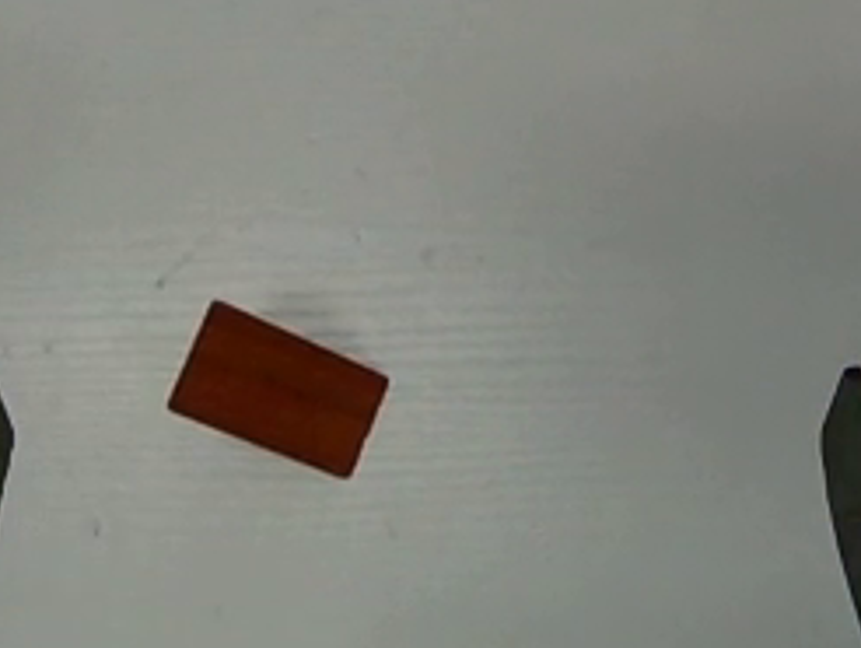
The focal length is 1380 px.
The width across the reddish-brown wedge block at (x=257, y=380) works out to 2.8 cm.
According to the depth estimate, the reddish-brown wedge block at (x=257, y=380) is 34.5 cm from the camera.
